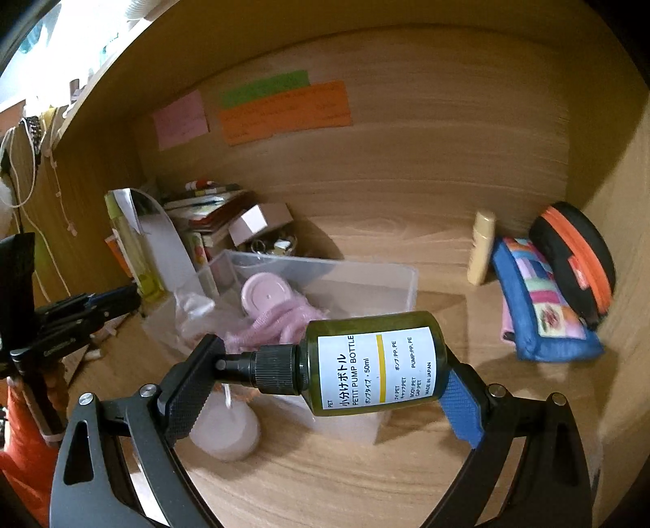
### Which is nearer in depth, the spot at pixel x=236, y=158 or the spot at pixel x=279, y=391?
The spot at pixel x=279, y=391

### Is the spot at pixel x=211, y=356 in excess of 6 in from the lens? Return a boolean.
False

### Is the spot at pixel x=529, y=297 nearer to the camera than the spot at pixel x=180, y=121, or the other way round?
The spot at pixel x=529, y=297

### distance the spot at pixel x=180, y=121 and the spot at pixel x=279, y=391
19 in

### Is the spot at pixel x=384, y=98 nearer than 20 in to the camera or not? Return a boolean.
True

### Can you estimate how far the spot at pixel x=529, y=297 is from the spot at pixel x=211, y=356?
10 in

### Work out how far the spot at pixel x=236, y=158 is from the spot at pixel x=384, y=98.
10 in

